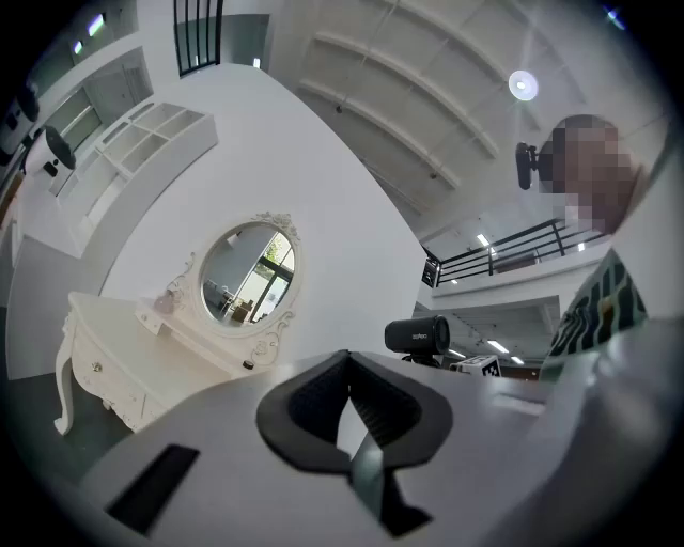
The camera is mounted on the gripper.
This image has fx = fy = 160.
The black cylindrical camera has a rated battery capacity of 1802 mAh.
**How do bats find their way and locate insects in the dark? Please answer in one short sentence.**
Many bats use echolocation, emitting high-pitched calls and listening for the echoes.

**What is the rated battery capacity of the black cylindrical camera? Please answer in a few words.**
1802 mAh

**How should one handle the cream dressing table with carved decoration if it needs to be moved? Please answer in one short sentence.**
Lift it from beneath its sturdy frame with a second person, keeping the mirror steady and avoiding the carved trim.

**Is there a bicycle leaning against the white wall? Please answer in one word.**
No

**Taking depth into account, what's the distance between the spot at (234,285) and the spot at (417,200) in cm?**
561.7

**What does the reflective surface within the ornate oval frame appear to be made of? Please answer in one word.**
Glass

